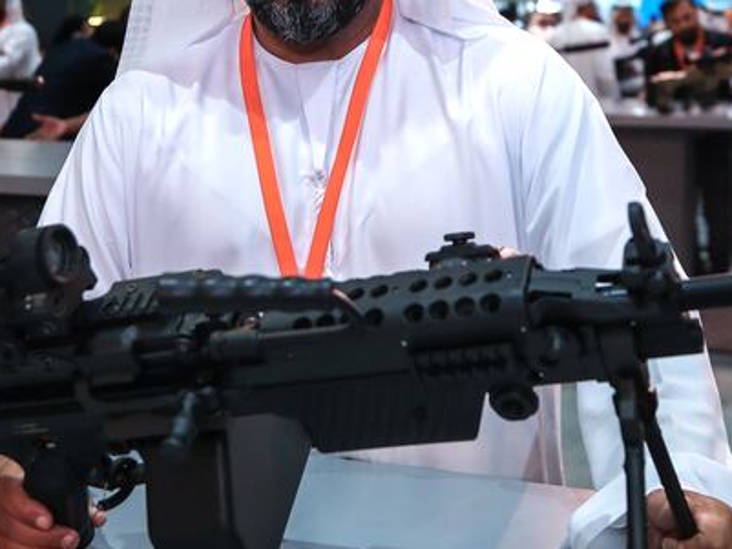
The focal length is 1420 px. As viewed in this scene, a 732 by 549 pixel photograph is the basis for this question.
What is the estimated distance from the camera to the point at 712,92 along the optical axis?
7.01m

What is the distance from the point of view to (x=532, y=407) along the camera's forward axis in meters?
0.98

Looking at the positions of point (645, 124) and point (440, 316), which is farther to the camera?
point (645, 124)

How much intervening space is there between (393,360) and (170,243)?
82cm

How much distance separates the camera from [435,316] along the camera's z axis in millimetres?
949

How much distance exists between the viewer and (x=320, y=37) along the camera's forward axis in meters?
1.73

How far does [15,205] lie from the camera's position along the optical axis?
11.5ft

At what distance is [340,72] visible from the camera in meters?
1.79

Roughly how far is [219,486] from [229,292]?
0.20 metres

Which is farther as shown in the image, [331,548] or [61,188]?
[61,188]

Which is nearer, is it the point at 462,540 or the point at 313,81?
the point at 462,540

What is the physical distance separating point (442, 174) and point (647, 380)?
2.50 ft

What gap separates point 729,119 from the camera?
6.28 metres

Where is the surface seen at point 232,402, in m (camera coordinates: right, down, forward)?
(-0.10, 0.09, 1.03)

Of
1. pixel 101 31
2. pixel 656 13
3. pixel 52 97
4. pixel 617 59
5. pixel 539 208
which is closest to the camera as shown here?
pixel 539 208

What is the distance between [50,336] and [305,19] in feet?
2.51

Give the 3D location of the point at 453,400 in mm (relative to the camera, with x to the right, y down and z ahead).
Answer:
(60, 86, 990)

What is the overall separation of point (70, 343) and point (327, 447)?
203mm

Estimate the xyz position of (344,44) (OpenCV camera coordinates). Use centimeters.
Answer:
(-3, -29, 180)

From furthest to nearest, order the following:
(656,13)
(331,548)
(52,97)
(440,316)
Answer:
(656,13)
(52,97)
(331,548)
(440,316)

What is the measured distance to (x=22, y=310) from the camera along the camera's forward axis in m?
1.01

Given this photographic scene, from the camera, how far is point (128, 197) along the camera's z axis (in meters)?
1.78

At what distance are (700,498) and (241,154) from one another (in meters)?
0.81
